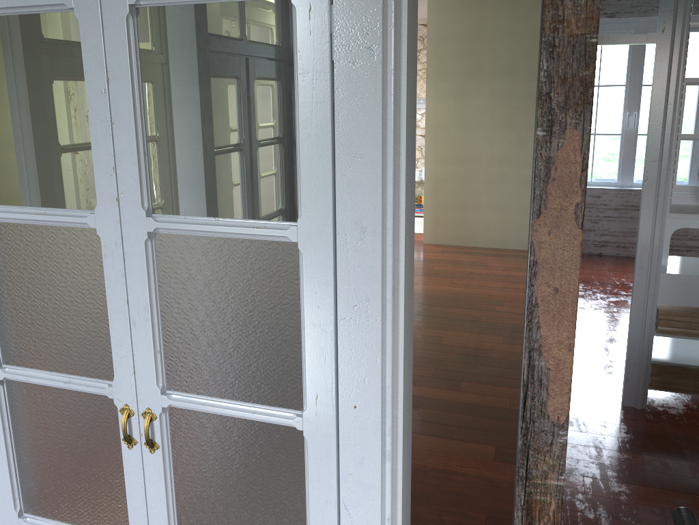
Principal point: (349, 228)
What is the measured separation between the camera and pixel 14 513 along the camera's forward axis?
5.55ft

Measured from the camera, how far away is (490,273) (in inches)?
255

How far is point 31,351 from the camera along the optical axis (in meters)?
1.56

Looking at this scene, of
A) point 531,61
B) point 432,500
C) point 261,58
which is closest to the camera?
point 261,58

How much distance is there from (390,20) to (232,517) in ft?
3.94

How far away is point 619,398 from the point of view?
12.5 feet

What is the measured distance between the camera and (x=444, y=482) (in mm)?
2990

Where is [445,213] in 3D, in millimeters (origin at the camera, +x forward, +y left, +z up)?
(7636, -1212, 190)

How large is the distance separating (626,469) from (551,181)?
2849 millimetres

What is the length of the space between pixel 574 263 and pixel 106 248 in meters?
1.04

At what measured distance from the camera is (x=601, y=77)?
6909 mm

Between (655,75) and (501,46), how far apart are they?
13.0 feet

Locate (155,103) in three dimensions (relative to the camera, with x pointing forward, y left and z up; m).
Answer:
(1.30, 0.42, 0.27)

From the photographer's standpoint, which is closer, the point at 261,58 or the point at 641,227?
the point at 261,58

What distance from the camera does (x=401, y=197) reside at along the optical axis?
1.18m

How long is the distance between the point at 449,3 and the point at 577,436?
531 cm

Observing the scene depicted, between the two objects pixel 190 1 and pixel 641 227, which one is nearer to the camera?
pixel 190 1

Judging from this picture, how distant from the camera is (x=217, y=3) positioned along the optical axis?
3.97ft

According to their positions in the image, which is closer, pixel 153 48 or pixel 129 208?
pixel 153 48

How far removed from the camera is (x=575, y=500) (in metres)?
2.86

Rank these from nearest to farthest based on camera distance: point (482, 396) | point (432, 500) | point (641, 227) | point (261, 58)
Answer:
point (261, 58) < point (432, 500) < point (641, 227) < point (482, 396)

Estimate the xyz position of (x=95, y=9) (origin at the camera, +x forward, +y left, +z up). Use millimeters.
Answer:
(1279, 538, 464)

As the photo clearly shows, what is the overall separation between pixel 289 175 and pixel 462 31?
6.45 meters
